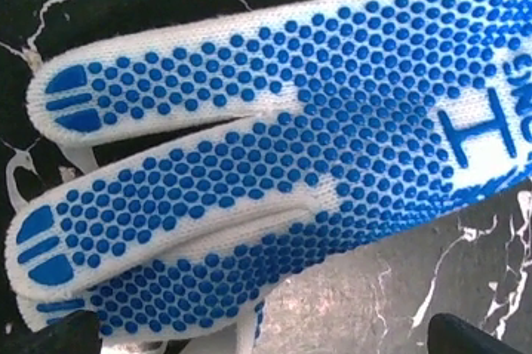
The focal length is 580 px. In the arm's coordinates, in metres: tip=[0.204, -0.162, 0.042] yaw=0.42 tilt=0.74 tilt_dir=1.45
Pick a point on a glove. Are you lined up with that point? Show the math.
Glove: pixel (381, 107)
Going straight down, the gripper lands at: (255, 319)
Gap right in the picture ≈ 0.029 m
Gap up in the picture ≈ 0.054 m
Picture right, in the arm's axes = (cos(yaw), sin(yaw)) = (cos(0.42), sin(0.42)) = (0.913, 0.408)
Picture up, in the arm's axes = (-sin(yaw), cos(yaw)) = (-0.408, 0.913)
Move = gap right * picture right + gap up * picture up = 0.029 * (0.913, 0.408) + 0.054 * (-0.408, 0.913) = (0.004, 0.061) m
Goal = tip + move = (0.204, -0.162) + (0.004, 0.061) = (0.208, -0.101) m
Distance to move = sqrt(0.004^2 + 0.061^2) = 0.061 m
Lined up (within 0.02 m)? 0.061 >= 0.02, so no
